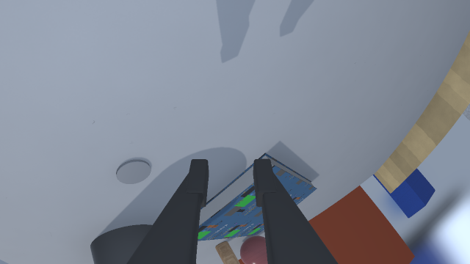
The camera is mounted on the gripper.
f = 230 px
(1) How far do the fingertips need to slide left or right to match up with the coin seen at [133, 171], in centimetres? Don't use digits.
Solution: Left: six centimetres.
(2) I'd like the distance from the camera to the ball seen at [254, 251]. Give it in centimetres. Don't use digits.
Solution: Thirty-eight centimetres.
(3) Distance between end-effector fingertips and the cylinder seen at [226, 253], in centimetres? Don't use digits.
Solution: Thirty centimetres.
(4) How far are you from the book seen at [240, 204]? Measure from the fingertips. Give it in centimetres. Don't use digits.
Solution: Thirteen centimetres.
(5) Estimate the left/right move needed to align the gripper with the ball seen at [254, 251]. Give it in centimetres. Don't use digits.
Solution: Right: four centimetres.
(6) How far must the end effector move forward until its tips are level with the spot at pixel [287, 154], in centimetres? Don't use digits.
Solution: Ten centimetres.
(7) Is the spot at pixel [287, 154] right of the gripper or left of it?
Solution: Right.
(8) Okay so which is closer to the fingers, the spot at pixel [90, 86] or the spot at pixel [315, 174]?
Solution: The spot at pixel [90, 86].
